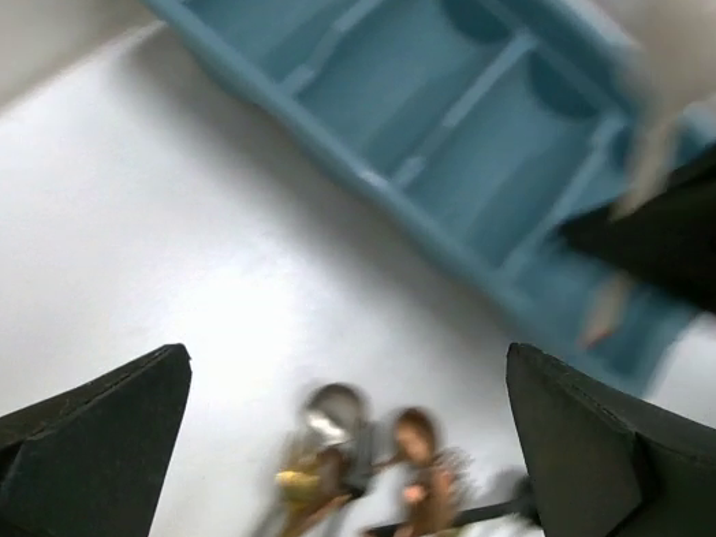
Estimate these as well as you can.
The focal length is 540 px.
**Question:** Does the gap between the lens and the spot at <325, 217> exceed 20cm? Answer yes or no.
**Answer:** Yes

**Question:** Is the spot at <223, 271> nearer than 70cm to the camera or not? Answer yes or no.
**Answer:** Yes

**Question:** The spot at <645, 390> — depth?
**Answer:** 40.6cm

